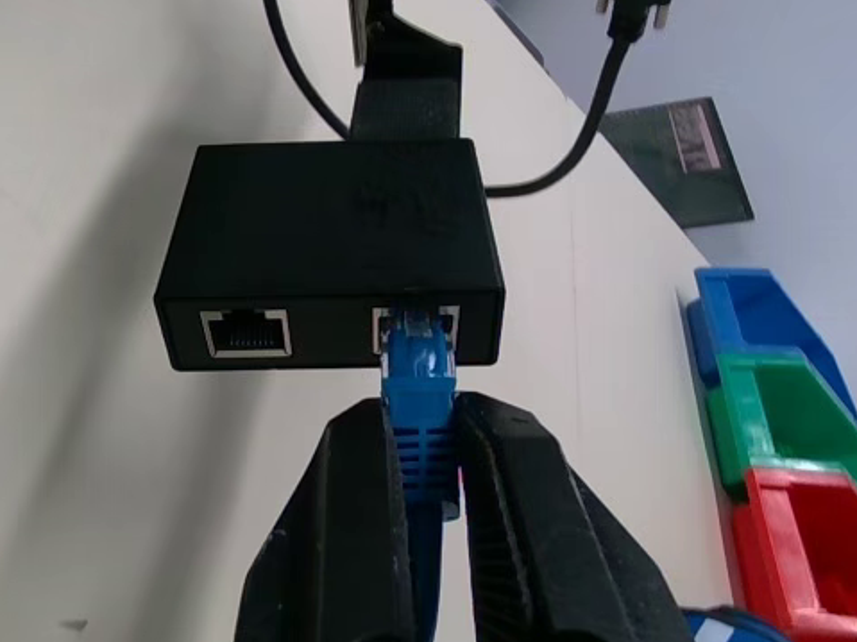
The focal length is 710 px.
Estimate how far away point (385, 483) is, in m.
0.073
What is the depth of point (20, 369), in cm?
19.4
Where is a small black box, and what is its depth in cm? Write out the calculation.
Location: (303, 238)
Endpoints: (168, 258), (497, 251)
Size in the image = sqrt((497 - 168)^2 + (258 - 251)^2) = 329 px
Physical size: about 5.9 cm
Depth = focal length * physical size / size in the image = 710 * 5.9 / 329 = 12.7 cm
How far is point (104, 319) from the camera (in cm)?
22.1
